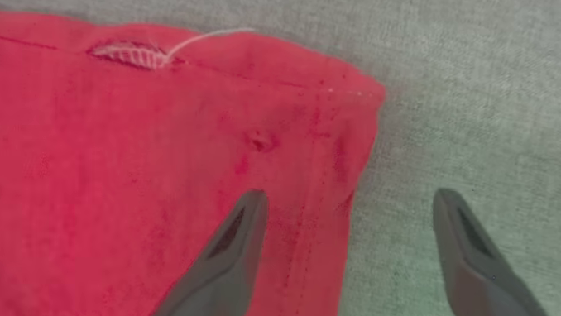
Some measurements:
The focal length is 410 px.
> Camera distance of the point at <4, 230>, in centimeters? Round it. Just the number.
14
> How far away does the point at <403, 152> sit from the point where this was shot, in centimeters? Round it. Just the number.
14
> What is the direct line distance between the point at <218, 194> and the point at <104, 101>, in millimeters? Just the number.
49
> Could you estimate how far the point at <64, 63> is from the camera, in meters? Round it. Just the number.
0.14
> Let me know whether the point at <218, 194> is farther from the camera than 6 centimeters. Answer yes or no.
yes
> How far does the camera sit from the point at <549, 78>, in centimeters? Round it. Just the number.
14
